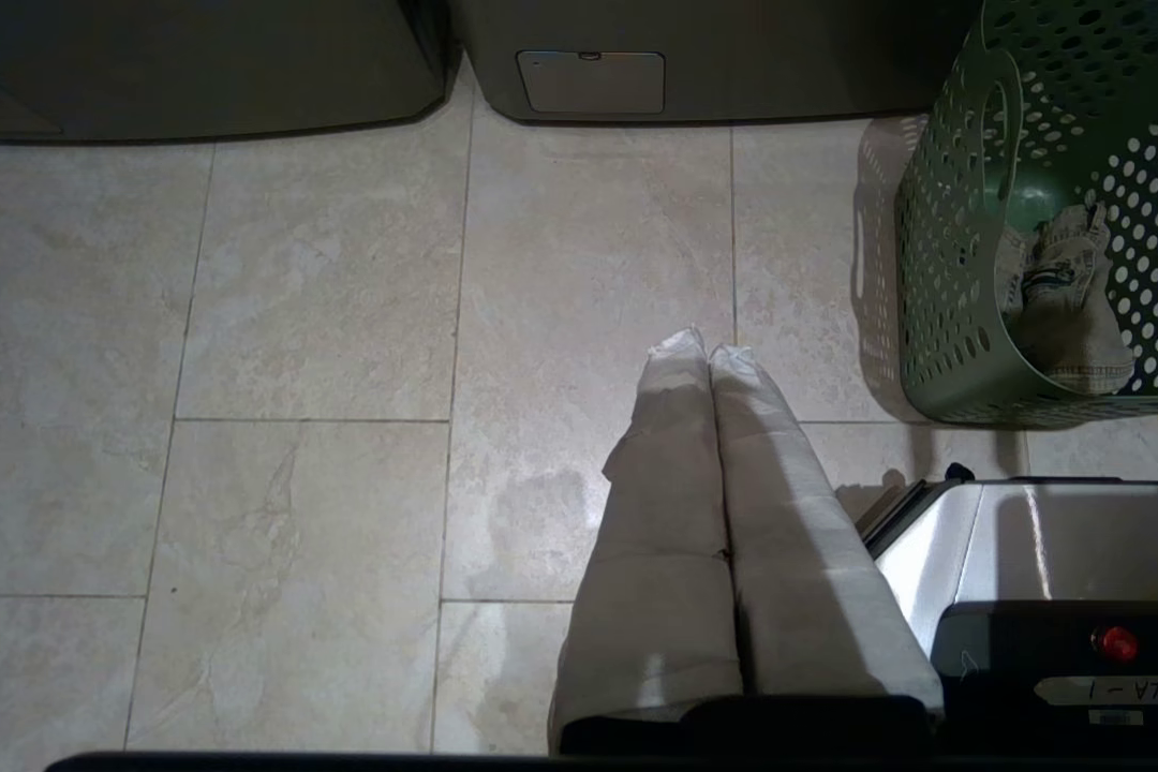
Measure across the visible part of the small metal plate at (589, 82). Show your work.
Actual span ≈ 16.7 cm
Endpoints: (523, 81), (663, 84)
Span in pixels = sqrt((663 - 523)^2 + (84 - 81)^2) = 140 px
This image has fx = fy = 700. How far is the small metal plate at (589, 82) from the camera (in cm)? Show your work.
Distance from the camera = focal length * actual span / span in pixels = 700 * 16.7 / 140 = 83.5 cm
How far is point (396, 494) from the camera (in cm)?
84.6
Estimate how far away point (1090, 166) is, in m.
0.81
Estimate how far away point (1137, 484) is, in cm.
56.5
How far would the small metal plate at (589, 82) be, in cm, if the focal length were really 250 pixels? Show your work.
Distance from the camera = focal length * actual span / span in pixels = 250 * 16.7 / 140 = 29.8 cm
